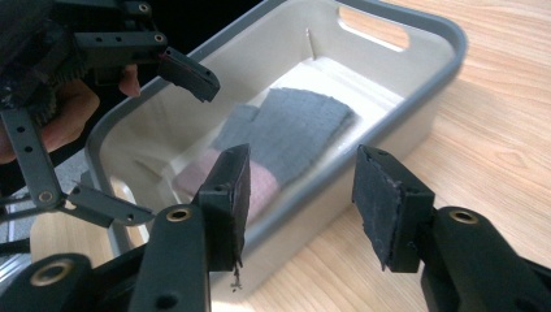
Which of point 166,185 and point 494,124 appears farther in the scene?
point 166,185

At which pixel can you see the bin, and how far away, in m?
(416, 25), 0.209 m

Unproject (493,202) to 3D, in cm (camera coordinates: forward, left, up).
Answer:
(20.4, -16.0, -3.3)

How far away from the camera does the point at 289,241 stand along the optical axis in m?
0.194

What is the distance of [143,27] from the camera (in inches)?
7.19

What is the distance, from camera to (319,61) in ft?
1.099

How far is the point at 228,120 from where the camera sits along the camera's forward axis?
294 millimetres

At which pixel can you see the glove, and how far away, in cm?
[293, 128], 27.3 cm

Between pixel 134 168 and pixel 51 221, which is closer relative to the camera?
pixel 134 168

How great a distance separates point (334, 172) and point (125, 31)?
0.149 metres

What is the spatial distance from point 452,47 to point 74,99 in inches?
9.83

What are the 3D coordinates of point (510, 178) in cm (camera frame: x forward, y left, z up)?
(20.9, -17.6, -1.6)

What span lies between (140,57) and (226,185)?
143 mm

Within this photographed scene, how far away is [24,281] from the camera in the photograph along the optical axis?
0.168ft

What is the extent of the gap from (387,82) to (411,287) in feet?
0.603

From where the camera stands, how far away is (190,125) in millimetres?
309

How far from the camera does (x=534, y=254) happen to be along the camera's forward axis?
0.594 feet

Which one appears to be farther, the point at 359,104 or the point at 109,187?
the point at 359,104

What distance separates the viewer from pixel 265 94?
334 mm
